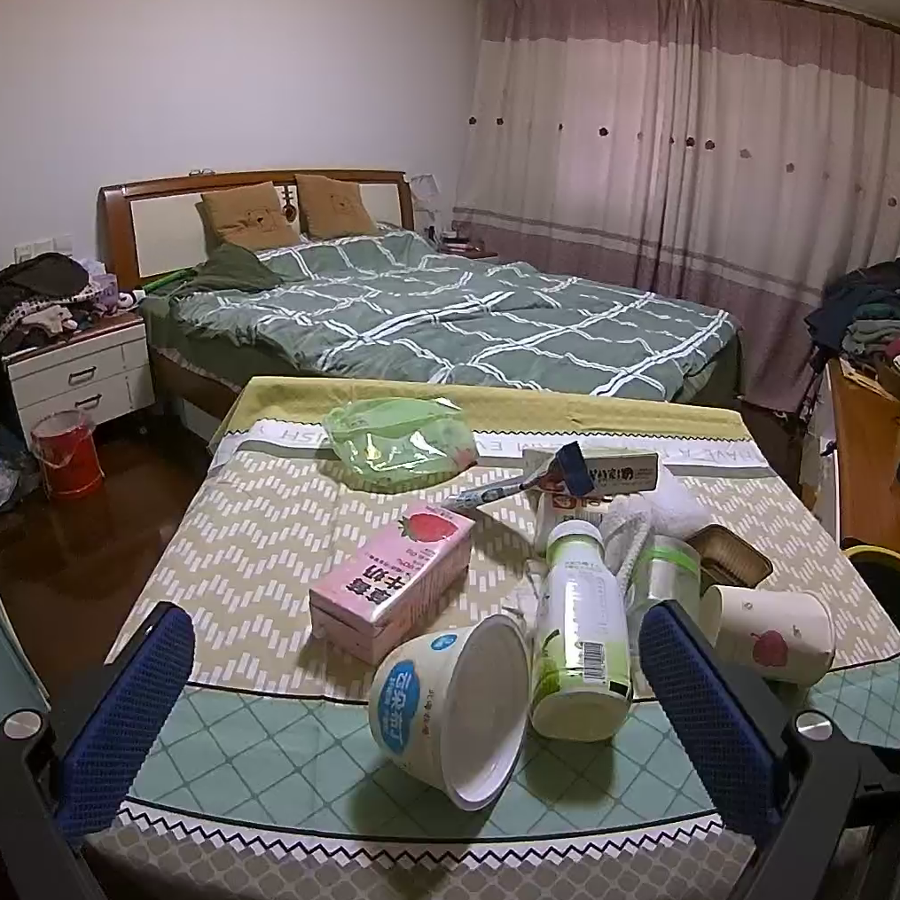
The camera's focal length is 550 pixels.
Suppose a life-size photo of the pink carton at 366,606 is scaled to the real-world size of the red bucket at 66,450. Does it get enlarged?

Yes.

Which of the pink carton at 366,606 or the red bucket at 66,450 would a compact lightbox less easily hold for photographing?

The red bucket.

